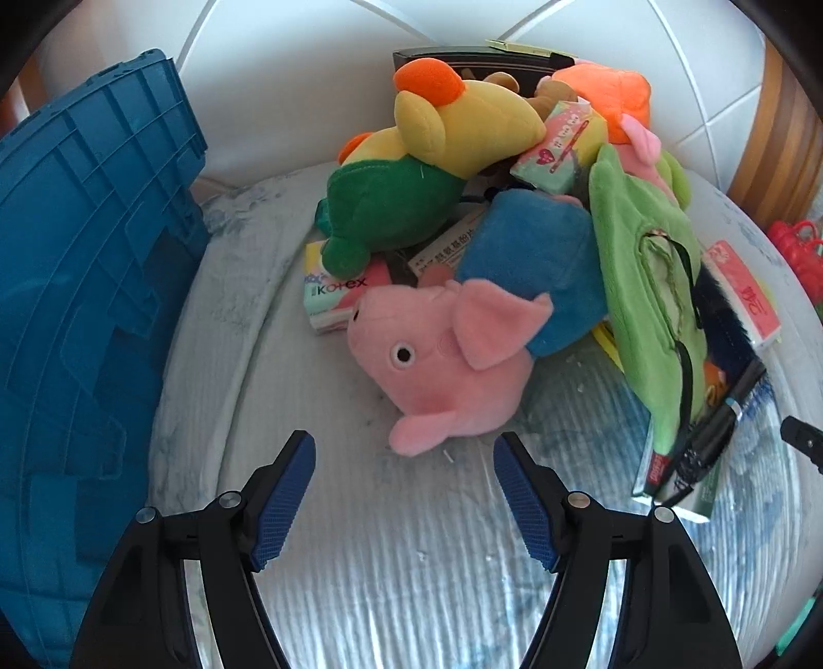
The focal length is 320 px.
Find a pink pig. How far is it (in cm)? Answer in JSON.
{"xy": [447, 354], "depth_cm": 16.7}
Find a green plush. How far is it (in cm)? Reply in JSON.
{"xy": [636, 219], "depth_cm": 16.5}
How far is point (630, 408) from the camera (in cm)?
21.0
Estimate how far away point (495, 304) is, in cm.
15.0
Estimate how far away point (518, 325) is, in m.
0.15
